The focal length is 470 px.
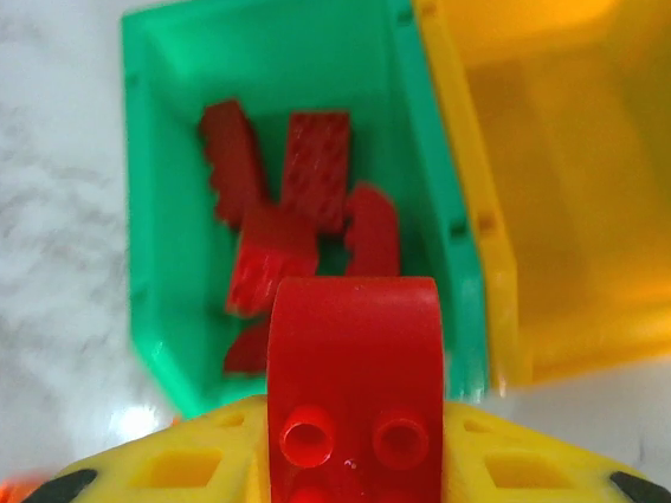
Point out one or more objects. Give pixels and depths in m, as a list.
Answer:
- translucent yellow bin [589, 195]: 0.224 m
- red arched brick [353, 361]: 0.083 m

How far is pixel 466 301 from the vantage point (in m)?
0.153

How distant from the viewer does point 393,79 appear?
0.201 metres

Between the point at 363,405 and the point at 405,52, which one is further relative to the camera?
the point at 405,52

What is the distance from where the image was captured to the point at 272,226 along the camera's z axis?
20.1 cm

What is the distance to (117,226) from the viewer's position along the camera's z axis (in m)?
0.261

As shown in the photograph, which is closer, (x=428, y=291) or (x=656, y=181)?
(x=428, y=291)

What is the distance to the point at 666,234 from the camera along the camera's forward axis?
0.213 m

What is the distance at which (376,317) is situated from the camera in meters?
0.086

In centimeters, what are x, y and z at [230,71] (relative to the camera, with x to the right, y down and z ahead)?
(-5.0, -8.6, 22.2)

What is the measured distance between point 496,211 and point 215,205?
136 millimetres

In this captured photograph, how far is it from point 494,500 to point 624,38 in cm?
25.1

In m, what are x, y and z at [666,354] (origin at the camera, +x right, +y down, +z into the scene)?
(0.129, 0.040, 0.176)

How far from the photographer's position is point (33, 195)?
0.901 ft

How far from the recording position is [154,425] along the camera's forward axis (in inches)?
9.05

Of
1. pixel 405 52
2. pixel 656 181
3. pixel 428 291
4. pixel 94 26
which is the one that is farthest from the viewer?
pixel 94 26

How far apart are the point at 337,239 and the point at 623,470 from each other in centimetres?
17.5

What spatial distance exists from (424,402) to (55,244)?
25.3cm
